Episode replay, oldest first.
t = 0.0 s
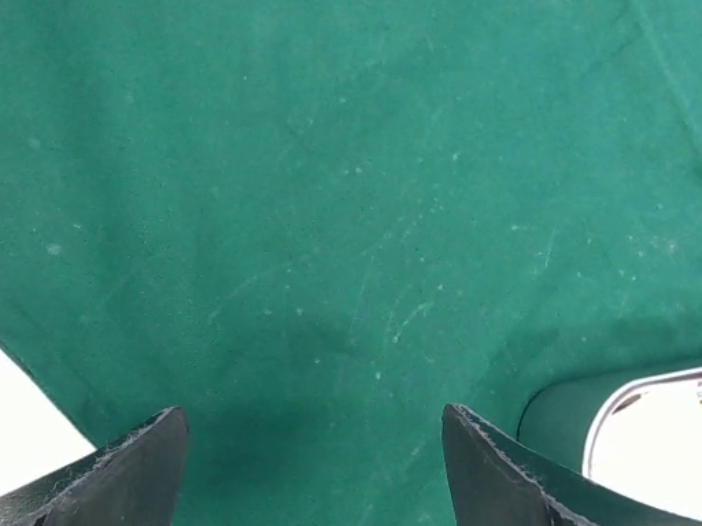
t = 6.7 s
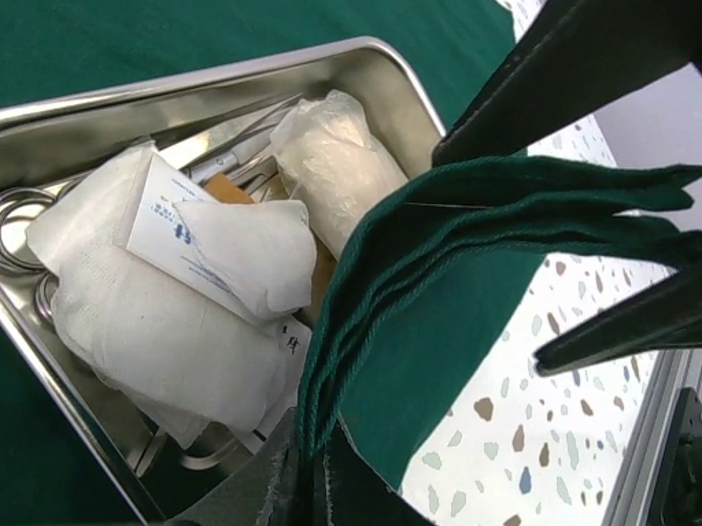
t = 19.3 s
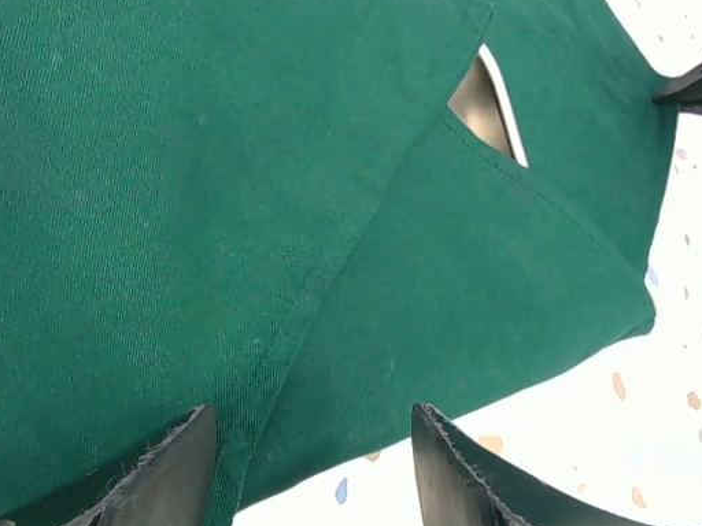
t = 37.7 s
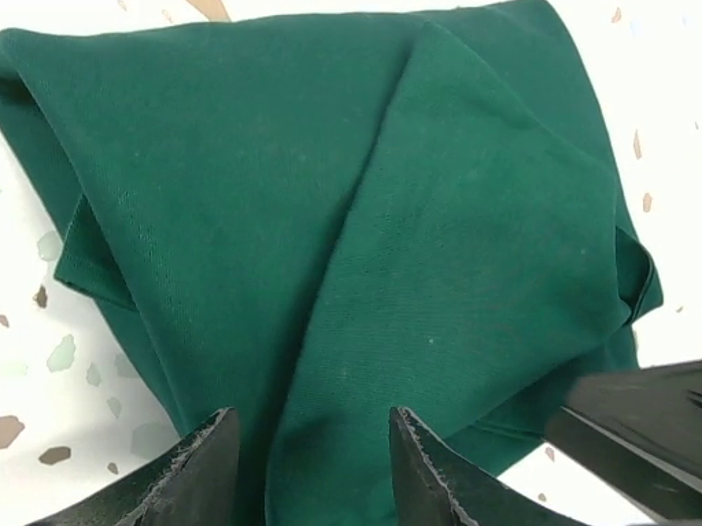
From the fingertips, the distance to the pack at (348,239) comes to 6.4 centimeters.
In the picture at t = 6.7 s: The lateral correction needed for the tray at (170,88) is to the left.
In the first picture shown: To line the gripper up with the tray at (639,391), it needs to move 12.3 centimeters right.
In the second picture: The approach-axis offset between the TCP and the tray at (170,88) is 10.4 centimeters.
